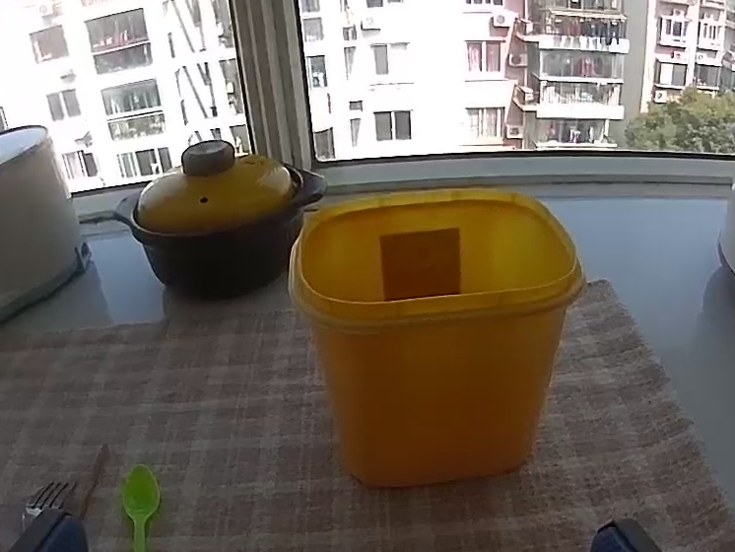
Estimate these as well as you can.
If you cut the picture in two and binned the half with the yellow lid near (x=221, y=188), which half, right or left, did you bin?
left

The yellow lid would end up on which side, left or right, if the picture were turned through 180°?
right

